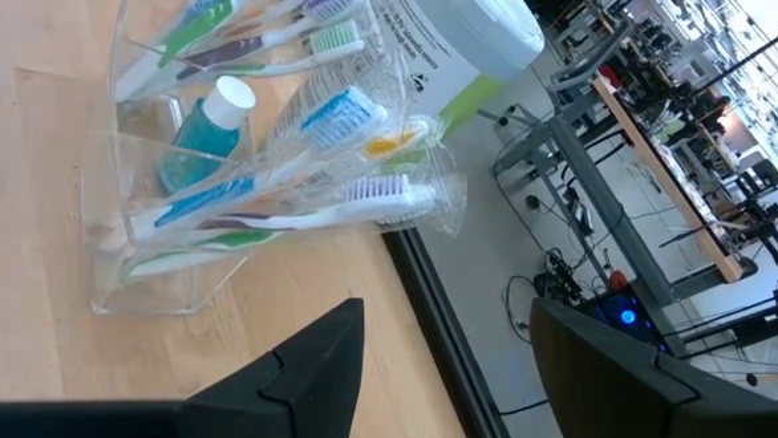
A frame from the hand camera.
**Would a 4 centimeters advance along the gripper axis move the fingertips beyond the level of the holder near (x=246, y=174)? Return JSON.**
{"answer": false}

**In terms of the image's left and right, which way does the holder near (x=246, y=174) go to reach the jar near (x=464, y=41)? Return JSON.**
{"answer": "right"}

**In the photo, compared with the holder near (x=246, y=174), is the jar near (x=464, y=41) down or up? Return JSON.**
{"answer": "up"}

